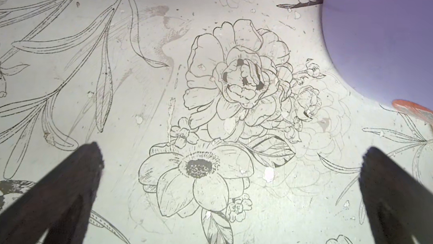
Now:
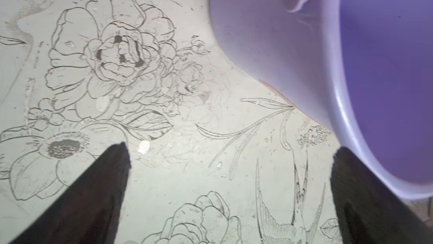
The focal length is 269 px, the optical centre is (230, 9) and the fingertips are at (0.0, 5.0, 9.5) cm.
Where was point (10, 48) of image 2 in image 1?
[157, 70]
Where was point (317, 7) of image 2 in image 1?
out of view
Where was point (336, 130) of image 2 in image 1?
out of view
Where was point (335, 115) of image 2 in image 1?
out of view
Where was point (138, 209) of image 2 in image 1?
out of view
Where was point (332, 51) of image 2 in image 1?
out of view
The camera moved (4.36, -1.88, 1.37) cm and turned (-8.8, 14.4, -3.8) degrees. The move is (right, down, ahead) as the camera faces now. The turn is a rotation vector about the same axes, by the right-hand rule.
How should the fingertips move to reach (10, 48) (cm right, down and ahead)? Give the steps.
Same point in image 1: (157, 70)
Lens distortion: small
Corrected for the turn = (157, 70) rotated by (8.8, -14.4, 3.8) degrees = (77, 24)
Disparity in x = 77 - 10 = 67 px
Pixels from centre = 77 - 230 = -153 px
Depth = (focal length · move right - pixels from centre · move ahead) / disparity = (269 · 4.36 - (-153) · 1.37) / 67 = (1172.84 - (-209.61)) / 67 = 1382.45 / 67 = 20.6 cm
Right of the camera ≈ -16.8 cm
Down from the camera ≈ 2.8 cm
Offset = (right, down, depth) - fingertips = (-16.8, 2.8, 20.6) - (0.0, 5.0, 9.5) = (-16.8, -2.2, 11.1) cm
Is that point where the fingertips would close? no
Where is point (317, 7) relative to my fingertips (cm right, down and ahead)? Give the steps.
Same point in image 1: out of view, so can't triangulate
Depth ≈ 11.6 cm
Right of the camera = (x - centre x) · depth / focal length = (317 - 230) · 11.6 / 269 = 3.8 cm
Down from the camera = (y - centre y) · depth / focal length = (7 - 9) · 11.6 / 269 = -0.1 cm
Offset = (right, down, depth) - fingertips = (3.8, -0.1, 11.6) - (0.0, 5.0, 9.5) = (3.8, -5.1, 2.1) cm
Is that point where the fingertips would close? no
